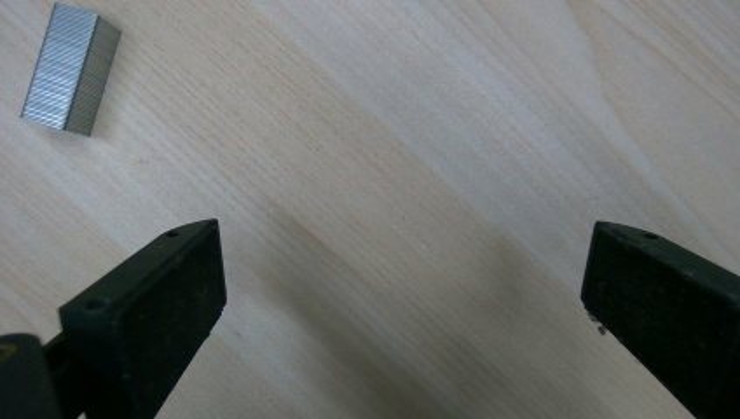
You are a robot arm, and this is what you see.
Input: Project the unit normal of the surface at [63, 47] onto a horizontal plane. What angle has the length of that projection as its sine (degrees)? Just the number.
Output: 1
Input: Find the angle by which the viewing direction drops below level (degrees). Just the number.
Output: 90
